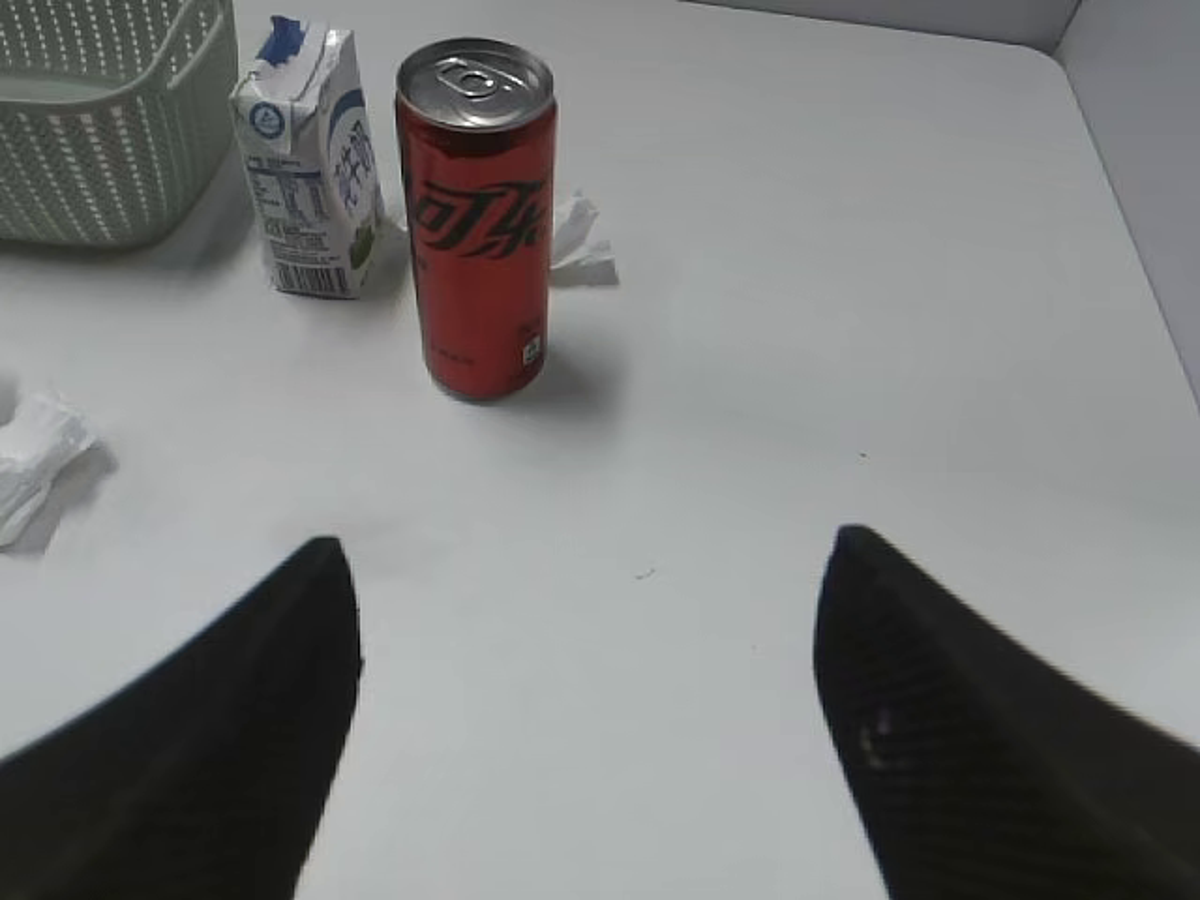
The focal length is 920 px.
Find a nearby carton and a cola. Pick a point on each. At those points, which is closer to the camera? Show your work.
Nearby carton: pixel (310, 162), depth: about 37.7 cm
Cola: pixel (477, 222), depth: about 32.9 cm
Depths: 32.9 < 37.7
Closer to the camera: cola
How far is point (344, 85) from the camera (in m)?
0.398
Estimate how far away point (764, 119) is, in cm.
56.2
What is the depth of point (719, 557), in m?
0.369
